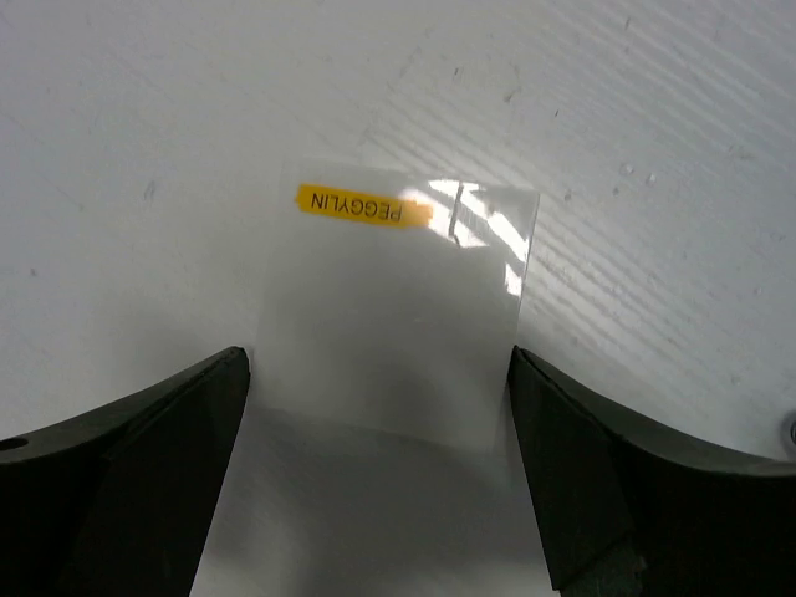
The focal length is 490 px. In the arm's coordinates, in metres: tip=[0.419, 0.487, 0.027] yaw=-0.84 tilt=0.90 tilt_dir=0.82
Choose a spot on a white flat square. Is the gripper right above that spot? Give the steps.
White flat square: at (392, 299)
Spot straight below the gripper: (378, 359)
Gap right in the picture ≈ 0.005 m
Gap up in the picture ≈ 0.019 m
Picture right, in the arm's axes = (cos(yaw), sin(yaw)) = (cos(-0.84), sin(-0.84)) = (0.667, -0.745)
Picture up, in the arm's axes = (-sin(yaw), cos(yaw)) = (0.745, 0.667)
Move = gap right · picture right + gap up · picture up = 0.005 · (0.667, -0.745) + 0.019 · (0.745, 0.667) = (0.017, 0.009) m
Goal = tip + move = (0.419, 0.487) + (0.017, 0.009) = (0.436, 0.496) m
Distance to move = √(0.017² + 0.009²) = 0.019 m
Lined up (within 0.02 m)? 0.019 < 0.02, so yes
